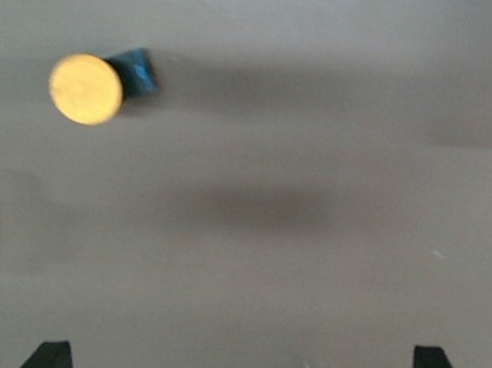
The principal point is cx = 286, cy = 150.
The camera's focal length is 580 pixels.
what's the x/y/z offset of the yellow button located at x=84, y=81 from the fingertips in cm? camera axes: x right, y forward, z up
(-10.0, 15.4, 9.8)
